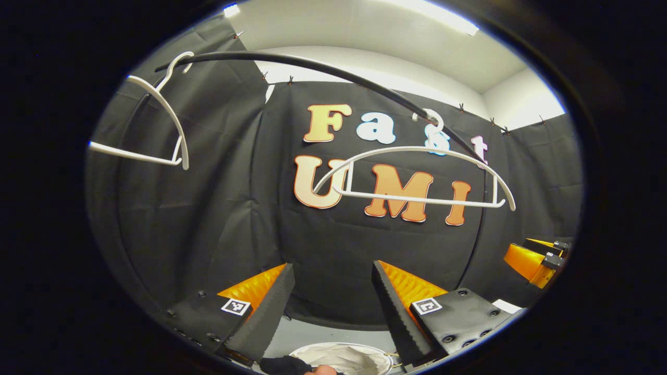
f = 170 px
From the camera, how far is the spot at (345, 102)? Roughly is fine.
0.91 m
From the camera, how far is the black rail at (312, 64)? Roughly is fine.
0.16 m
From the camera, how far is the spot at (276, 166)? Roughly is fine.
0.94 m
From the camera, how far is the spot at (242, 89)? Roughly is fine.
0.72 m
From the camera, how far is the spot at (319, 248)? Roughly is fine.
0.86 m
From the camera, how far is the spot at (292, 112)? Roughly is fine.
0.96 m
